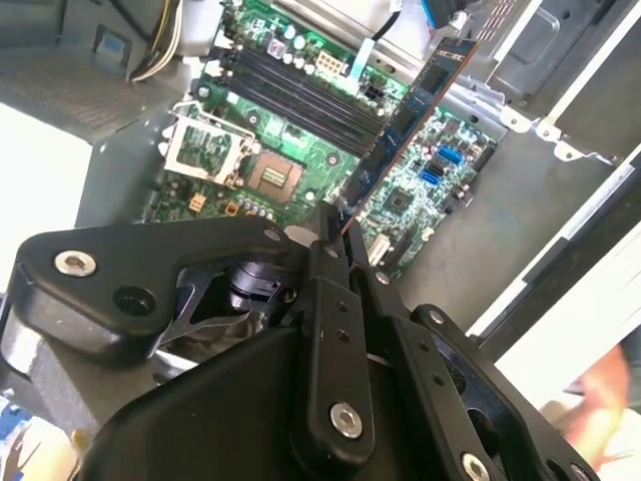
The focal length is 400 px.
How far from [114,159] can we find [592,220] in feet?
0.88

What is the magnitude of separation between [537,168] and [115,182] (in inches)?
11.50

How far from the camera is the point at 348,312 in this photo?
9.2cm

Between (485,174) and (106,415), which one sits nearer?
(106,415)

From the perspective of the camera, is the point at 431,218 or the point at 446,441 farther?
the point at 431,218

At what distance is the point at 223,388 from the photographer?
0.217ft

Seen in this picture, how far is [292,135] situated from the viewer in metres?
0.33

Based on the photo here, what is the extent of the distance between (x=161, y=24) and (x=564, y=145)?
284 mm

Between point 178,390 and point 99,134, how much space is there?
19.2 centimetres

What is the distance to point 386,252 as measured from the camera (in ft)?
1.26

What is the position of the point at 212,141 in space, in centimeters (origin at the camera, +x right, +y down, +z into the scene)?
(-9.1, -8.4, 33.7)

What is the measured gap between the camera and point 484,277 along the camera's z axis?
291 mm

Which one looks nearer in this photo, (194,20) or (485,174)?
(194,20)

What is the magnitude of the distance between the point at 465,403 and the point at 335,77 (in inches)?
10.57

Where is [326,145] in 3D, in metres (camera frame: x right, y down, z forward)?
(0.005, -0.081, 0.340)

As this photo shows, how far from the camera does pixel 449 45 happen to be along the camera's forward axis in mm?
136

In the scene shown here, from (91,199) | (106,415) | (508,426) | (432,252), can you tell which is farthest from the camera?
(432,252)

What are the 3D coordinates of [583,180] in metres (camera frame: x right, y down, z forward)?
(0.163, -0.036, 0.242)

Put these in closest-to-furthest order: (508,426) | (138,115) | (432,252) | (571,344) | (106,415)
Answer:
(106,415)
(508,426)
(138,115)
(432,252)
(571,344)

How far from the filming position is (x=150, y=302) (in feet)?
0.24

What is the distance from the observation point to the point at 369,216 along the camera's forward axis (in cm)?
37.2

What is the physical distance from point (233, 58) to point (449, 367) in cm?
27.6

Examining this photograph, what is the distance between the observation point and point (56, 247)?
0.233ft
